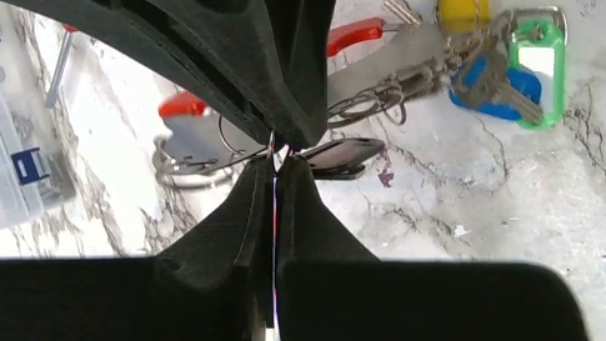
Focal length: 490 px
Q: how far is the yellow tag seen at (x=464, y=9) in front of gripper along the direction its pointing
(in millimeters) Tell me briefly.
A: 98mm along the approach axis.
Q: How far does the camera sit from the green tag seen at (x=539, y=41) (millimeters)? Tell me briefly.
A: Looks like 206mm.
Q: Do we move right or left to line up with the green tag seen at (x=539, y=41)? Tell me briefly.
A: Right.
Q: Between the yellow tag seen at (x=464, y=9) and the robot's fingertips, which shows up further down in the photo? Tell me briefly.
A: In the photo, the robot's fingertips appear further down.
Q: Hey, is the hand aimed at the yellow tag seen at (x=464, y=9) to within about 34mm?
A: no
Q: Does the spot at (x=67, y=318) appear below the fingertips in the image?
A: Yes.
